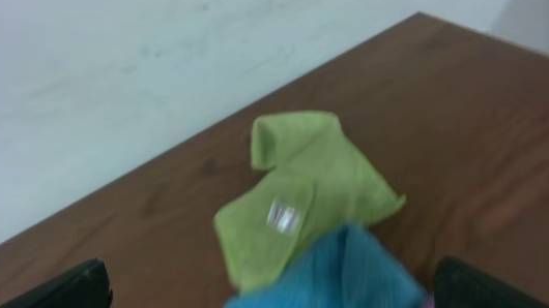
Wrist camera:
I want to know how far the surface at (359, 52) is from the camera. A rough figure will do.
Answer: 574 millimeters
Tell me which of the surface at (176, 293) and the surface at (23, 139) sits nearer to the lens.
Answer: the surface at (176, 293)
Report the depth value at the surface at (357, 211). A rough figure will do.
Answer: 355 millimeters
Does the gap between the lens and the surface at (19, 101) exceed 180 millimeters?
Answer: yes
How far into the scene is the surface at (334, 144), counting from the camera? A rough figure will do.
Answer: 367 millimeters
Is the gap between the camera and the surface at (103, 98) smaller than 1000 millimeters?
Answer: yes
